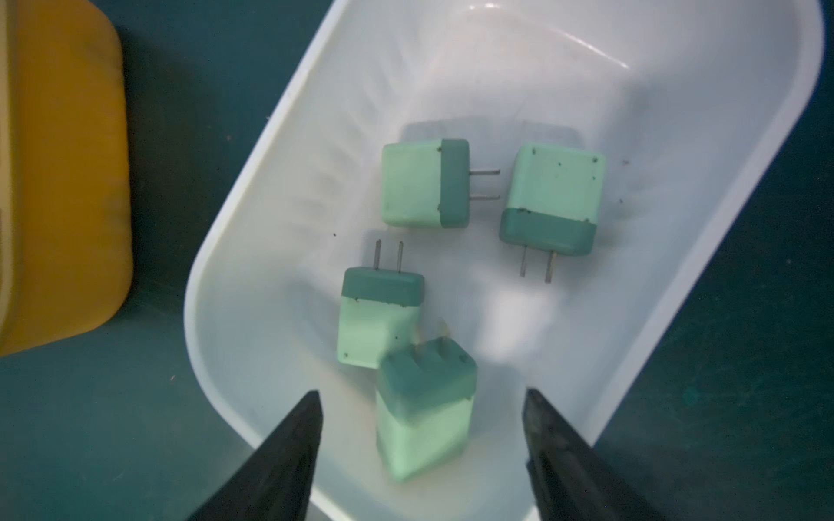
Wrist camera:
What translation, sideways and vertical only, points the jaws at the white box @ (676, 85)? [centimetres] 11.6 to the right / 9.0 up
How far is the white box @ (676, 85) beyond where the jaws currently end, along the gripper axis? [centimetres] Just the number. 9.4
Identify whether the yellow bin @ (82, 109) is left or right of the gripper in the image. left
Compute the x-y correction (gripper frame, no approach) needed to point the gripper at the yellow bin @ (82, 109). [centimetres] 21.4 to the left / 7.8 up
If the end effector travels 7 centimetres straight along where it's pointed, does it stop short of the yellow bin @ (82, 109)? Yes
